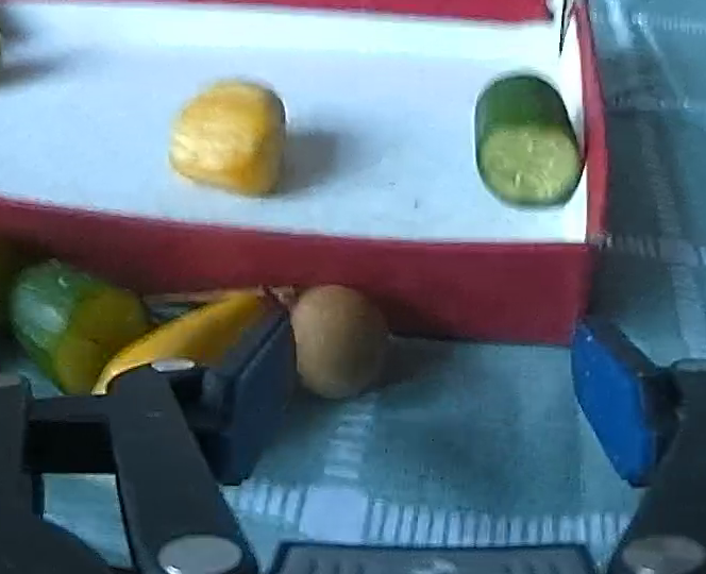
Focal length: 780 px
the point at (54, 56) compared to the point at (688, 348), nearer: The point at (688, 348)
lens-to-point at (517, 326) distance: 207 mm
depth at the point at (646, 241): 244 mm
camera-to-point at (55, 164) distance: 286 mm
